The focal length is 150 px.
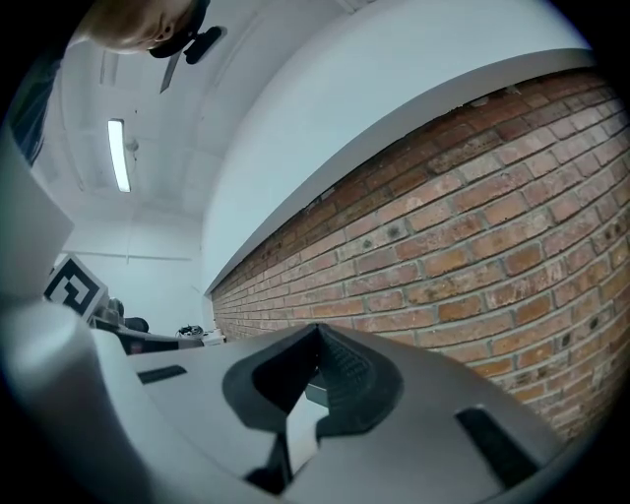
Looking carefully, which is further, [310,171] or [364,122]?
[310,171]

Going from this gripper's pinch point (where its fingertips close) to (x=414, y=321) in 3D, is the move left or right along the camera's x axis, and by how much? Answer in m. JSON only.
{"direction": "right", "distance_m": 0.263}

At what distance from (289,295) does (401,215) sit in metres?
0.575

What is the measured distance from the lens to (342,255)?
505mm

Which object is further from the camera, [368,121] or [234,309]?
[234,309]

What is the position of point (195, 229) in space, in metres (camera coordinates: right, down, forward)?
(-2.599, -0.473, 2.653)

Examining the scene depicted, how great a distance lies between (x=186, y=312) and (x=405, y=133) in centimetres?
333.8

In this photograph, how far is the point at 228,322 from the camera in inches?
58.89

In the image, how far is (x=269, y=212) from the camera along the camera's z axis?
0.588m

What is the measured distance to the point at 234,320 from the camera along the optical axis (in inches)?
52.19

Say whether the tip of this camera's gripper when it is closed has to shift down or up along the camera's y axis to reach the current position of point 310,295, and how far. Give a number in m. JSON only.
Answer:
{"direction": "down", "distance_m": 0.128}

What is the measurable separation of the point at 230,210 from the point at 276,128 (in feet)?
2.262

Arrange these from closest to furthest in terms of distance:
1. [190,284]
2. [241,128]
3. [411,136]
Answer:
[411,136] → [241,128] → [190,284]

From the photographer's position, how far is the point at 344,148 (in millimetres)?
350

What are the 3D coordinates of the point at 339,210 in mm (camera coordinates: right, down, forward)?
(80, -151, 523)

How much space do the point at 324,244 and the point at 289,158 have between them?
36.2 cm

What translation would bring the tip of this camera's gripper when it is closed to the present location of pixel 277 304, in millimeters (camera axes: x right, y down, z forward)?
(-210, 235, 665)

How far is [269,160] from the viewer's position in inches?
25.71

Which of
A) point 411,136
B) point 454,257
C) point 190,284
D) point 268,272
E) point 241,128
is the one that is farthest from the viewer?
point 190,284

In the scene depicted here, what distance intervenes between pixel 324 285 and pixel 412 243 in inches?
13.22

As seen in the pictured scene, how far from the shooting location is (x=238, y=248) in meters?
0.835

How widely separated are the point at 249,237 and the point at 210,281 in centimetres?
139.3

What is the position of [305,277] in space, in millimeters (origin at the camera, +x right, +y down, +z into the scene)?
(-48, 107, 623)

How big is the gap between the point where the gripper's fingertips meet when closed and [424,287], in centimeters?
35.3

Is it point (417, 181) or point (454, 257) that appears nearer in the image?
point (454, 257)

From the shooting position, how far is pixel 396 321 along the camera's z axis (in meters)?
0.361

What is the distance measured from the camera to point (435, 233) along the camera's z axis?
1.022ft
